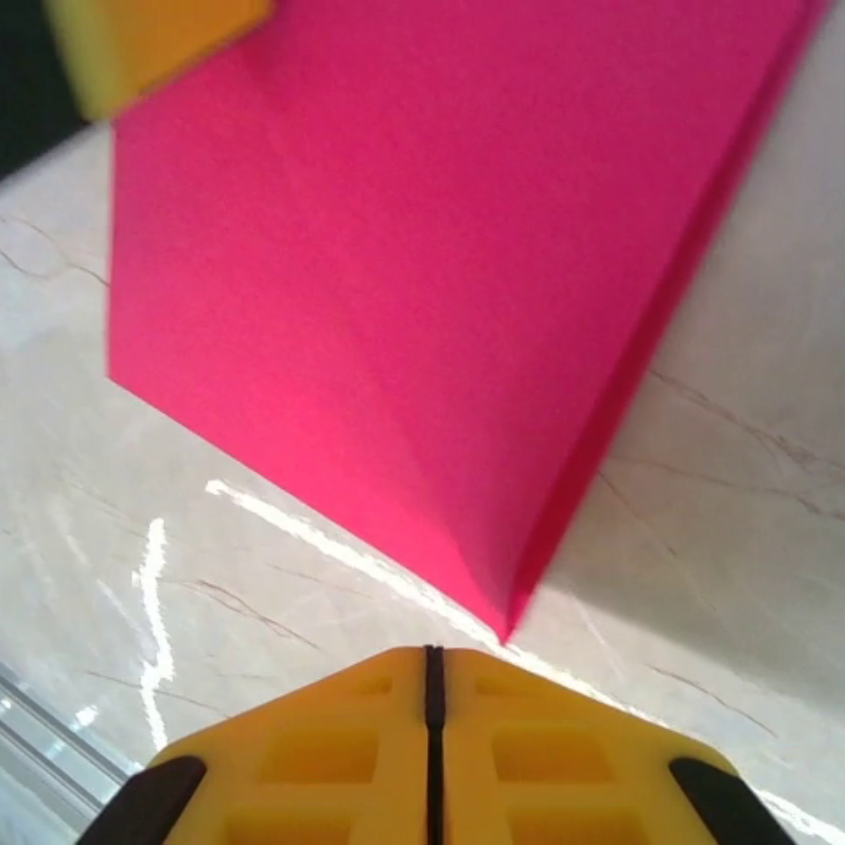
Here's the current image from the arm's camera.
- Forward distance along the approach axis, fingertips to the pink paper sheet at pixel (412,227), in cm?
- 2.8 centimetres
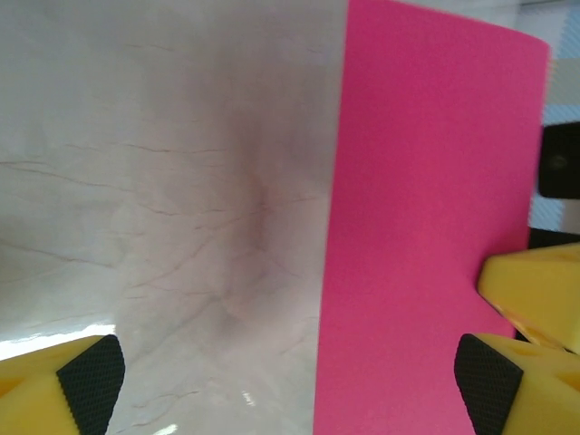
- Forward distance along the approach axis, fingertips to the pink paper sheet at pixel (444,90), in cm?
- 6.6 centimetres
